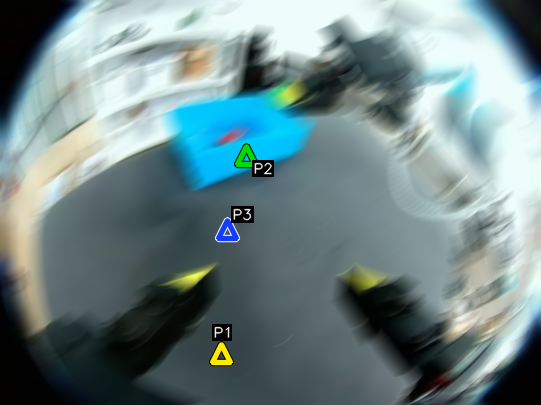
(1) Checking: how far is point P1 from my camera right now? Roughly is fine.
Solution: approximately 14cm
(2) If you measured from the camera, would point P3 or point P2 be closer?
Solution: point P3
